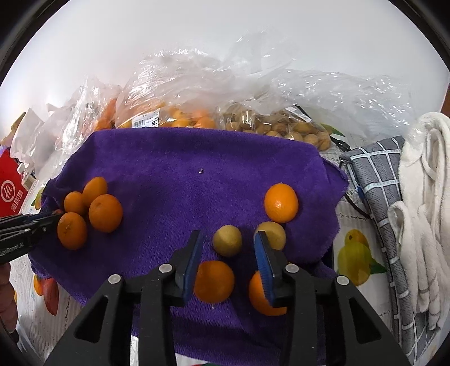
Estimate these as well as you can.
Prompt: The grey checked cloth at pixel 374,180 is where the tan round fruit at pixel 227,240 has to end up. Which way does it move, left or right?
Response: Right

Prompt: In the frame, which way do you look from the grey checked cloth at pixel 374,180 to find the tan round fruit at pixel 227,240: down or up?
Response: Down

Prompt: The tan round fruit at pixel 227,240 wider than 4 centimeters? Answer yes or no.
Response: No

